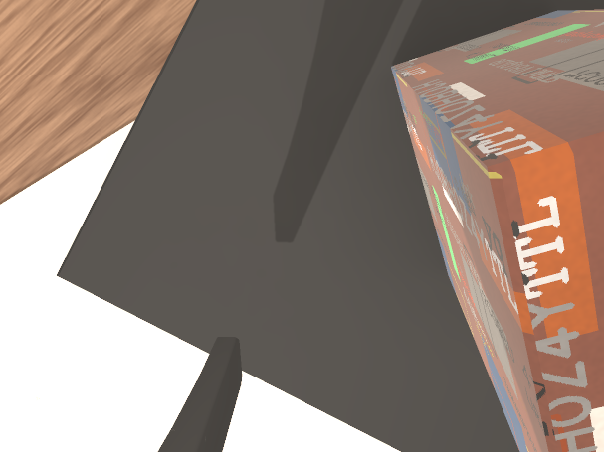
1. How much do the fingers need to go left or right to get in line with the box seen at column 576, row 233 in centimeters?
1.1 right
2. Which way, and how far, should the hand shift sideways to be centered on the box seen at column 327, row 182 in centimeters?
1.3 left
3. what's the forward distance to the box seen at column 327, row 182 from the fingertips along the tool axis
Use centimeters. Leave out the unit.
2.9
